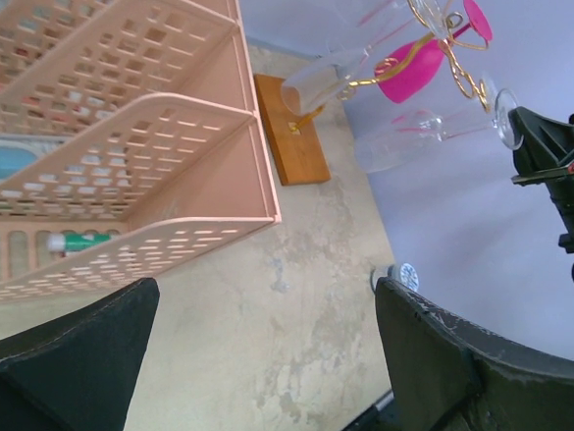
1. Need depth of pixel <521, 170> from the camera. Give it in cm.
about 46.9 cm
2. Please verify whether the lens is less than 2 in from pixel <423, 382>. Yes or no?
no
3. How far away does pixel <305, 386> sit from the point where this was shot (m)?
about 0.579 m
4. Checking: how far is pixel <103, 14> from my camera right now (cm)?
about 26.4 cm
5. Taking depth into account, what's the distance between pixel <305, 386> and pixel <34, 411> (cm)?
about 55.9 cm
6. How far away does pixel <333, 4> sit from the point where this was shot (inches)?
about 29.6 in
